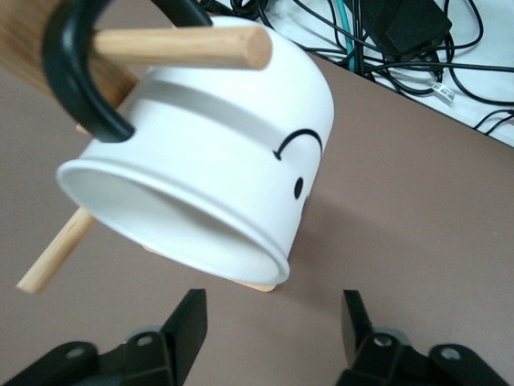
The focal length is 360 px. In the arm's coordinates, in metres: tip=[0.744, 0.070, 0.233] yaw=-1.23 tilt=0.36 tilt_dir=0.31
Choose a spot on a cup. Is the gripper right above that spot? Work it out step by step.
Cup: pixel (199, 170)
Where the gripper would land: (284, 297)
Gap right in the picture ≈ -0.019 m
Gap up in the picture ≈ 0.050 m
Picture right, in the arm's axes = (cos(yaw), sin(yaw)) = (cos(-1.23), sin(-1.23)) = (0.334, -0.942)
Picture up, in the arm's axes = (-sin(yaw), cos(yaw)) = (0.942, 0.334)
Move = gap right · picture right + gap up · picture up = -0.019 · (0.334, -0.942) + 0.050 · (0.942, 0.334) = (0.041, 0.035) m
Target = tip + move = (0.744, 0.070) + (0.041, 0.035) = (0.785, 0.105) m
Distance to move = √(0.041² + 0.035²) = 0.054 m
Lined up (within 0.02 m)? 0.054 ≥ 0.02, so no
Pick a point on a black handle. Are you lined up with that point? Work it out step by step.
Black handle: pixel (69, 29)
Where the gripper would land: (284, 297)
Gap right in the picture ≈ -0.052 m
Gap up in the picture ≈ 0.084 m
Picture right, in the arm's axes = (cos(yaw), sin(yaw)) = (cos(-1.23), sin(-1.23)) = (0.334, -0.942)
Picture up, in the arm's axes = (-sin(yaw), cos(yaw)) = (0.942, 0.334)
Move = gap right · picture right + gap up · picture up = -0.052 · (0.334, -0.942) + 0.084 · (0.942, 0.334) = (0.062, 0.077) m
Target = tip + move = (0.744, 0.070) + (0.062, 0.077) = (0.806, 0.147) m
Distance to move = √(0.062² + 0.077²) = 0.099 m
Lined up (within 0.02 m)? 0.099 ≥ 0.02, so no
